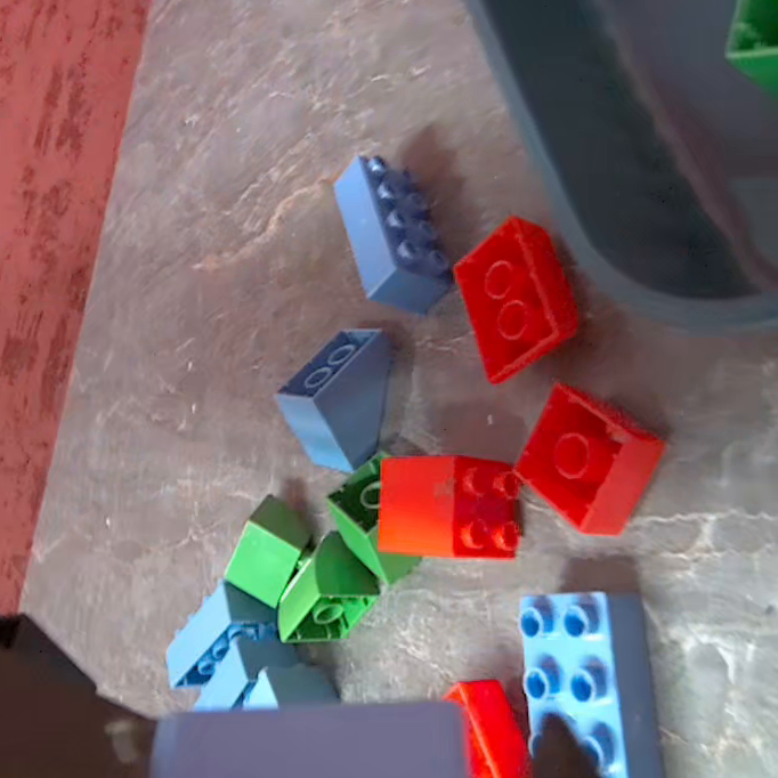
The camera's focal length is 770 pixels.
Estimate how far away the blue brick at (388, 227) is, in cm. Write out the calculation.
Real size ≈ 7.0 cm
Edge pixels: (360, 157), (422, 313)
Size in the image = √((422 − 360)² + (313 − 157)²) = 168 px
Distance from the camera = focal length × real size / size in the image = 770 × 7.0 / 168 = 32.1 cm
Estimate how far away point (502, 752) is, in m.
0.24
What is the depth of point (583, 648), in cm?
22.4
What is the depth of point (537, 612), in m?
0.23
